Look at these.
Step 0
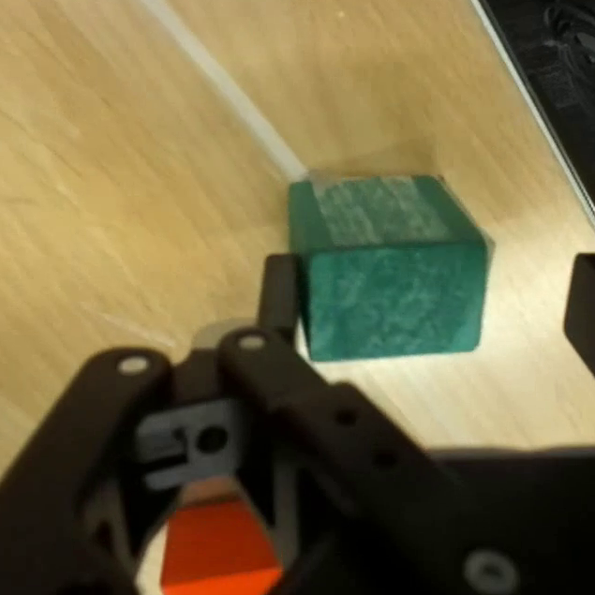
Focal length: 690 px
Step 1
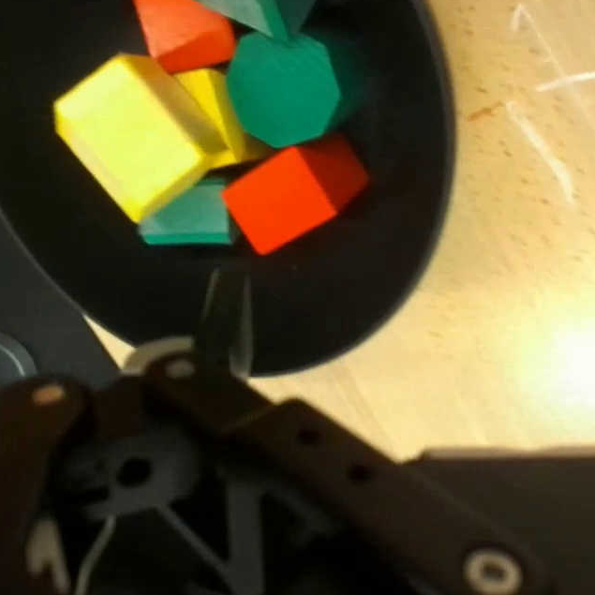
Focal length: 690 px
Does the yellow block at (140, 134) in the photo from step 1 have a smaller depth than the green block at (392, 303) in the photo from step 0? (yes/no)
no
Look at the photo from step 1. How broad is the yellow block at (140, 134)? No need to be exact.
approx. 4 cm
